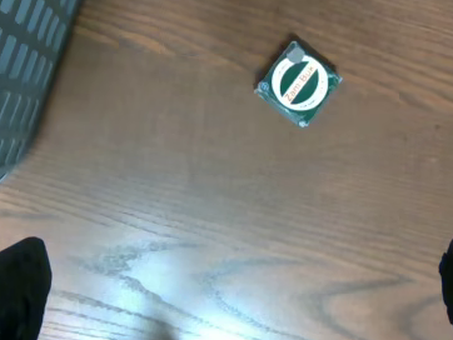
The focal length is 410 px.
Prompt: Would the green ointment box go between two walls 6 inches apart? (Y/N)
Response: Y

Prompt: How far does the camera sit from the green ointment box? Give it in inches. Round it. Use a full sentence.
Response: By my estimate, the green ointment box is 16 inches from the camera.

